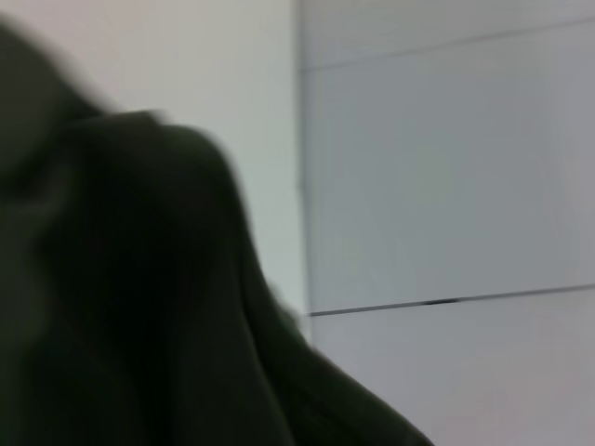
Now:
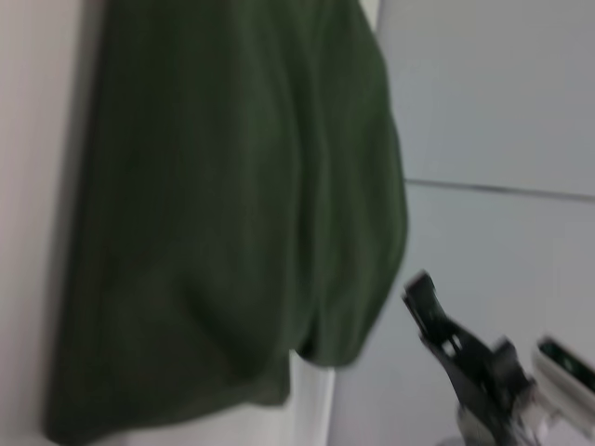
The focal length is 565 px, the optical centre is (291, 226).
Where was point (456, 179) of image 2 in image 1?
[416, 292]
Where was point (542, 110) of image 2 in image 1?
[483, 208]
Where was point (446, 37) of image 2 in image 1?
[375, 156]
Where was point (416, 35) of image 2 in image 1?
[345, 159]
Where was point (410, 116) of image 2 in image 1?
[357, 237]
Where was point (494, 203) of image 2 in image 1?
[459, 310]
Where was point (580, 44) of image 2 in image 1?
[503, 138]
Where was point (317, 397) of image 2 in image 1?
out of view
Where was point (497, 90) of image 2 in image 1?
[435, 197]
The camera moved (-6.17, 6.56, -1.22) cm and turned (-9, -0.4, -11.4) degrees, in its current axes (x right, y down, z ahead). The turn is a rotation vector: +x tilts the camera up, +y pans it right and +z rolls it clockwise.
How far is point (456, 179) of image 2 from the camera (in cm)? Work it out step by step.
Same point in image 1: (416, 292)
Lens distortion: small
Without the rotation = (416, 292) rotated by (9, 0.4, 11.4) degrees = (412, 227)
Disparity in y = 227 - 179 = 48 px
Pixels from centre = 227 - 226 = 1 px
Depth = (focal length · move down - pixels from centre · move ahead) / disparity = (565 · 6.56 - 1 · (-1.22)) / 48 = (3706.4 - (-1.22)) / 48 = 3707.62 / 48 = 77.2 cm
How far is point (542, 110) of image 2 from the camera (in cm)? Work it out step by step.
Same point in image 1: (483, 208)
Lens distortion: small
Without the rotation = (483, 208) rotated by (9, 0.4, 11.4) degrees = (498, 158)
Disparity in y = 158 - 110 = 48 px
Pixels from centre = 158 - 226 = -68 px
Depth = (focal length · move down - pixels from centre · move ahead) / disparity = (565 · 6.56 - (-68) · (-1.22)) / 48 = (3706.4 - 82.96) / 48 = 3623.44 / 48 = 75.5 cm
